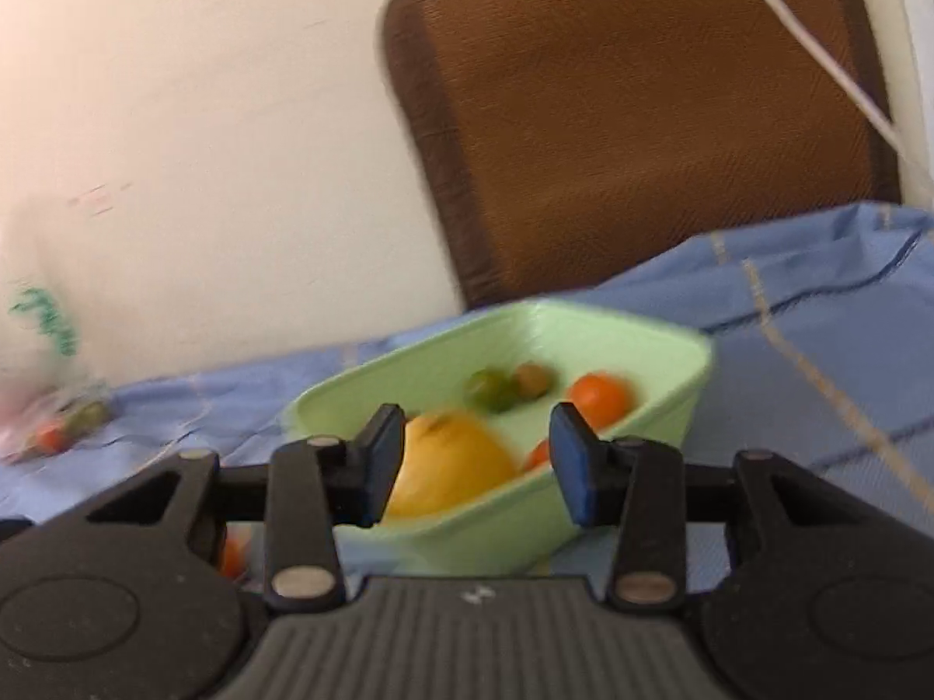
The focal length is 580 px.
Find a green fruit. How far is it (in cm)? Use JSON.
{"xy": [489, 389], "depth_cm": 33.9}
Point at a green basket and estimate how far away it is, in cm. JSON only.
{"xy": [519, 522], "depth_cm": 19.5}
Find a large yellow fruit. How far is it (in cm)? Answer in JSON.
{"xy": [454, 459], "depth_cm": 21.5}
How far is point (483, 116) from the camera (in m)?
0.407
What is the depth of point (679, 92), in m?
0.390
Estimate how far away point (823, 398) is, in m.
0.254
